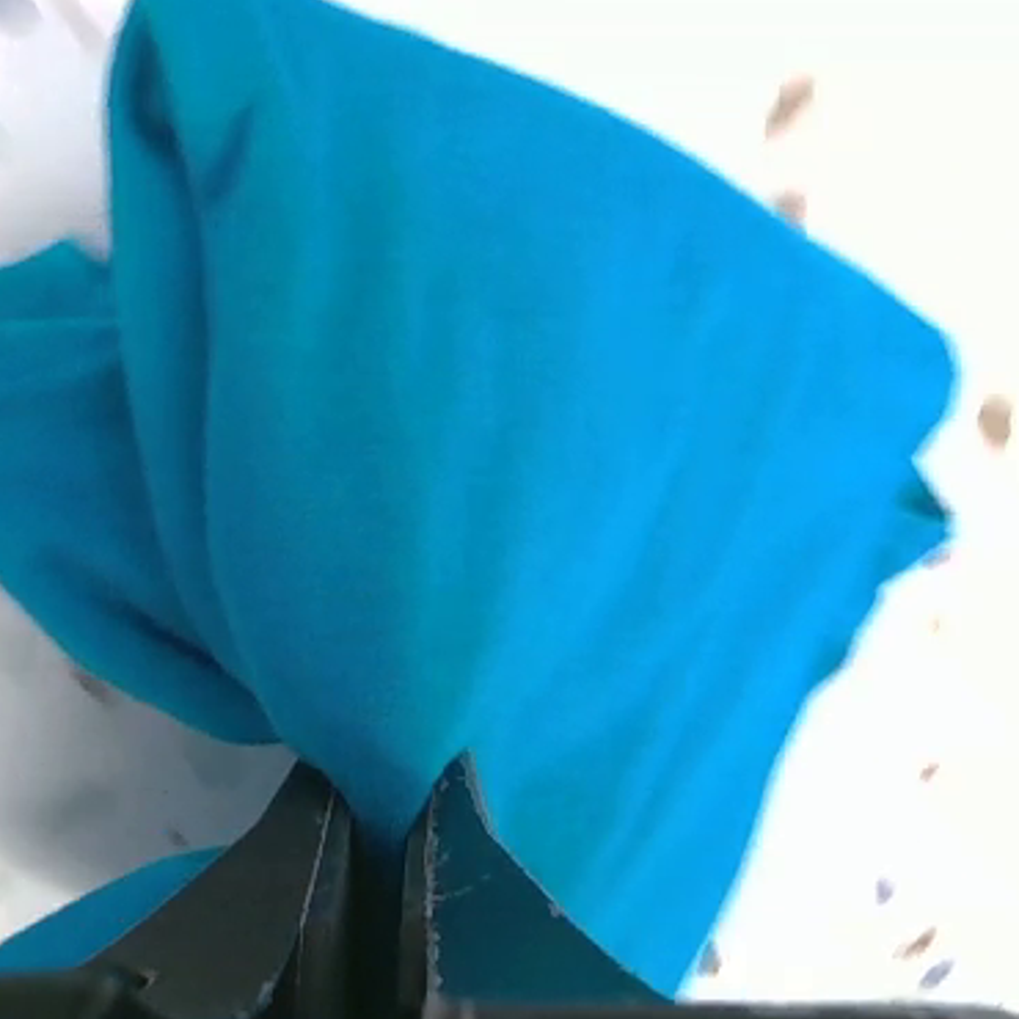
Q: Tell me the width of the teal cloth @ (296,521) in the real world. In inches, please.
A: 5.1 in.
Q: What's the distance from my viewpoint to the teal cloth @ (296,521)? In inches, please.
A: 5.5 in.
